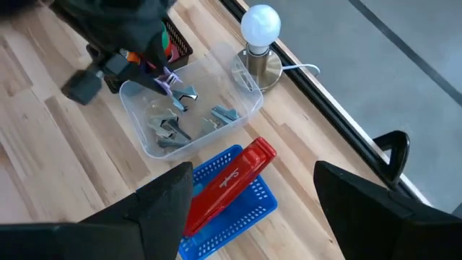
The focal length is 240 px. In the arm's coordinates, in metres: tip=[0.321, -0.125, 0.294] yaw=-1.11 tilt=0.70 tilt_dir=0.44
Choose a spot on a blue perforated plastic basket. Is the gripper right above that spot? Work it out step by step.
Blue perforated plastic basket: at (248, 209)
Spot straight below the gripper: (239, 201)
Gap right in the picture ≈ 0.015 m
Gap up in the picture ≈ -0.013 m
Picture right, in the arm's axes = (cos(yaw), sin(yaw)) = (cos(-1.11), sin(-1.11)) = (0.445, -0.896)
Picture up, in the arm's axes = (-sin(yaw), cos(yaw)) = (0.896, 0.445)
Move = gap right · picture right + gap up · picture up = 0.015 · (0.445, -0.896) + (-0.013) · (0.896, 0.445) = (-0.005, -0.019) m
Target = tip + move = (0.321, -0.125) + (-0.005, -0.019) = (0.316, -0.144) m
Distance to move = √((-0.005)² + (-0.019)²) = 0.01965 m
Lined up (within 0.02 m)? 0.01965 < 0.02, so yes
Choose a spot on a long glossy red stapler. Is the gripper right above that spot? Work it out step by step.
Long glossy red stapler: at (227, 183)
Spot straight below the gripper: (239, 201)
Gap right in the picture ≈ -0.018 m
Gap up in the picture ≈ 0.017 m
Picture right, in the arm's axes = (cos(yaw), sin(yaw)) = (cos(-1.11), sin(-1.11)) = (0.445, -0.896)
Picture up, in the arm's axes = (-sin(yaw), cos(yaw)) = (0.896, 0.445)
Move = gap right · picture right + gap up · picture up = -0.018 · (0.445, -0.896) + 0.017 · (0.896, 0.445) = (0.007, 0.024) m
Target = tip + move = (0.321, -0.125) + (0.007, 0.024) = (0.328, -0.101) m
Distance to move = √(0.007² + 0.024²) = 0.025 m
Lined up (within 0.02 m)? 0.025 ≥ 0.02, so no
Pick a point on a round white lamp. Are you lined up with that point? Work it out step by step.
Round white lamp: at (260, 26)
Spot straight below the gripper: (239, 201)
Gap right in the picture ≈ 0.026 m
Gap up in the picture ≈ 0.230 m
Picture right, in the arm's axes = (cos(yaw), sin(yaw)) = (cos(-1.11), sin(-1.11)) = (0.445, -0.896)
Picture up, in the arm's axes = (-sin(yaw), cos(yaw)) = (0.896, 0.445)
Move = gap right · picture right + gap up · picture up = 0.026 · (0.445, -0.896) + 0.230 · (0.896, 0.445) = (0.218, 0.079) m
Target = tip + move = (0.321, -0.125) + (0.218, 0.079) = (0.539, -0.046) m
Distance to move = √(0.218² + 0.079²) = 0.232 m
Lined up (within 0.02 m)? 0.232 ≥ 0.02, so no
